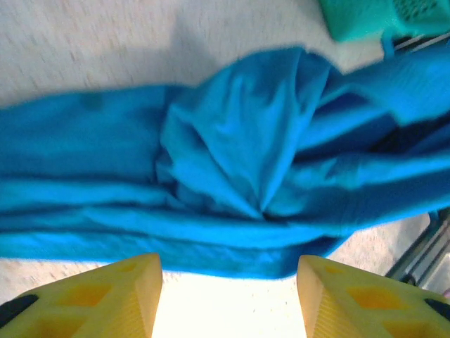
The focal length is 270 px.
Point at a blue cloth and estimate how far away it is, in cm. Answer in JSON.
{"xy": [242, 172], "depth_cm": 21.4}
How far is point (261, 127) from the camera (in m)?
0.201
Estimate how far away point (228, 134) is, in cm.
20.6
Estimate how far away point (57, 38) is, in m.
0.220
